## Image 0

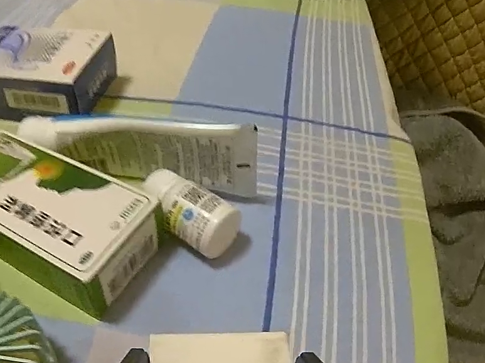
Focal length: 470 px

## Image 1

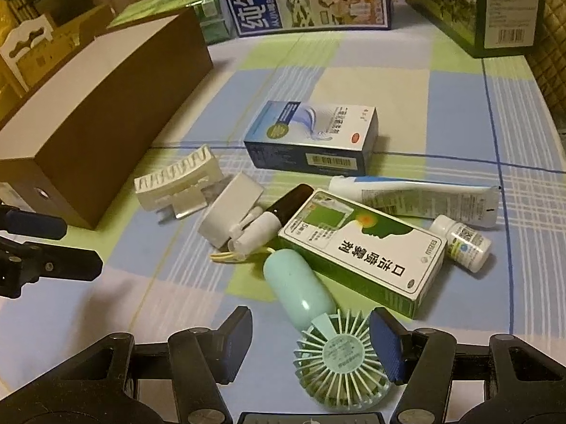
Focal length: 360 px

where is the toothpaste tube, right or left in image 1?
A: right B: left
A
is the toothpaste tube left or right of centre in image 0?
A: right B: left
B
